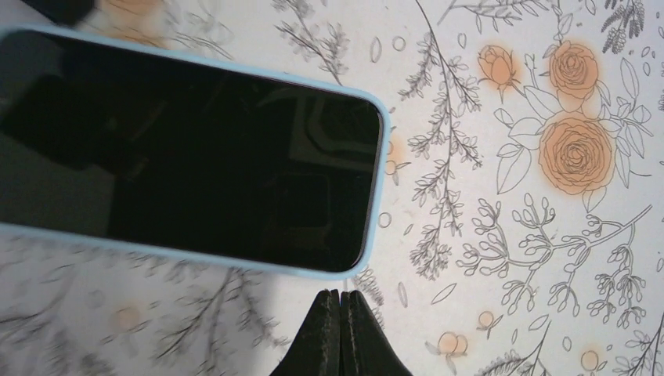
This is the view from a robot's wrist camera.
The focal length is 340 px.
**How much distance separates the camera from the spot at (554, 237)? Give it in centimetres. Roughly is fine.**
16 centimetres.

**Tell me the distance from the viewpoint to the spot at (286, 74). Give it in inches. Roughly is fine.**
6 inches.

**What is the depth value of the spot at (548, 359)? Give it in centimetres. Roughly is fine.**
15 centimetres.

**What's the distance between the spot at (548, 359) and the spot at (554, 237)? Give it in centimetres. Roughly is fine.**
6 centimetres.

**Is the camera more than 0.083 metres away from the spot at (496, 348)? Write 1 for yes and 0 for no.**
1

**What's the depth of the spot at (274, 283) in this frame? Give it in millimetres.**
139 millimetres.

